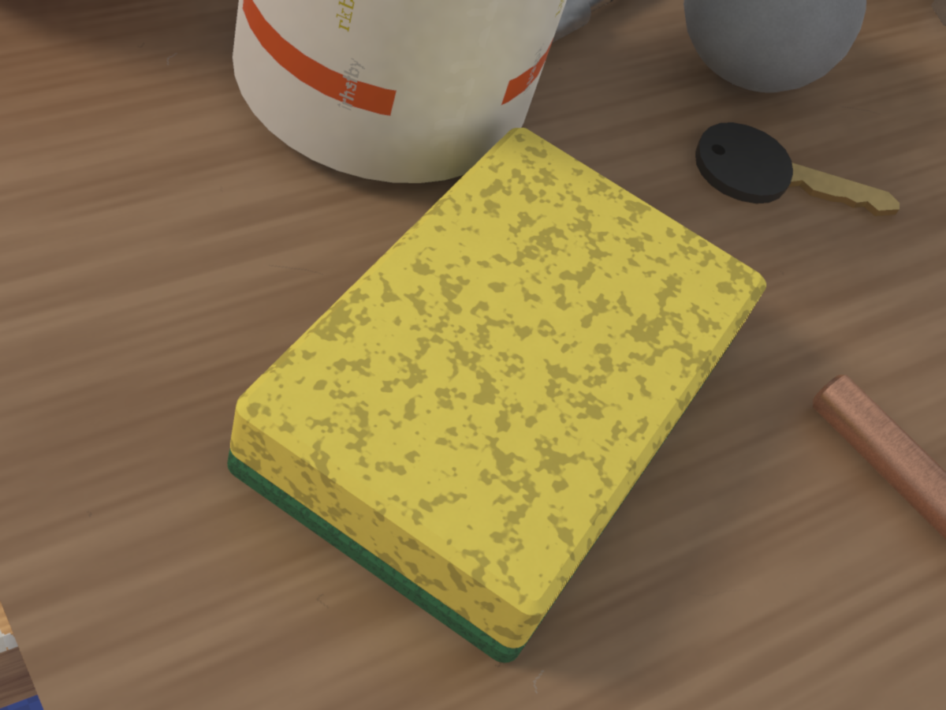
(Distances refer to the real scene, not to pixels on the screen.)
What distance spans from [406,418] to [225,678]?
59 mm

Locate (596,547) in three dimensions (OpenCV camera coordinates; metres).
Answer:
(0.026, 0.041, 0.283)

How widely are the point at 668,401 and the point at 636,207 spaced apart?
0.180 ft

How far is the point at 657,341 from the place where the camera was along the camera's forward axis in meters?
0.289

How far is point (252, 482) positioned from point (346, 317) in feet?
0.126

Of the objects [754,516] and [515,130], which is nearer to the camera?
[754,516]

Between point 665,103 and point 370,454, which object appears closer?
point 370,454

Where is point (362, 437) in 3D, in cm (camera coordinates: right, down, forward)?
(-2.1, 1.6, 25.7)

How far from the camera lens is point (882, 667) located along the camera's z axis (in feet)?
0.924

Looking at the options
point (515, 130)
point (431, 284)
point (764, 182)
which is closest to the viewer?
point (431, 284)

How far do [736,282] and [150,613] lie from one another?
5.79 inches

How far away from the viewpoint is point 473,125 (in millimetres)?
317

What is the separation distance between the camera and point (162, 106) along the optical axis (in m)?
0.331

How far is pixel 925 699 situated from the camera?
0.917 ft

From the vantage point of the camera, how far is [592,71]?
37.6cm

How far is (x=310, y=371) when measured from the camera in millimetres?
263

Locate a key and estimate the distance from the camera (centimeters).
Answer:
(772, 171), 36.3 centimeters

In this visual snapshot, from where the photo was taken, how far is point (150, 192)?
1.028 ft
